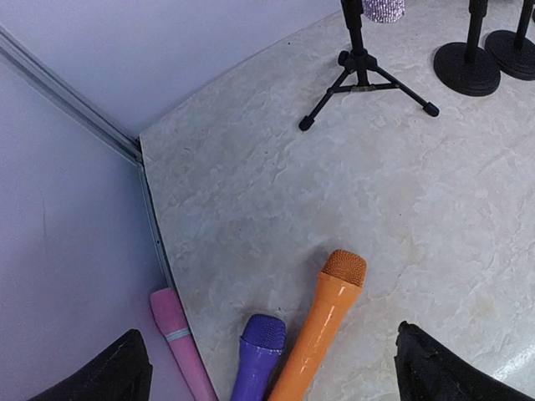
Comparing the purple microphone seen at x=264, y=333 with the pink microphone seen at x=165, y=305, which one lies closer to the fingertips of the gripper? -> purple microphone
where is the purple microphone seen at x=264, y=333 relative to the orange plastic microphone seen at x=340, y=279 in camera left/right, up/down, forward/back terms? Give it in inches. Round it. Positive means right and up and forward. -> [-3, -2, +0]
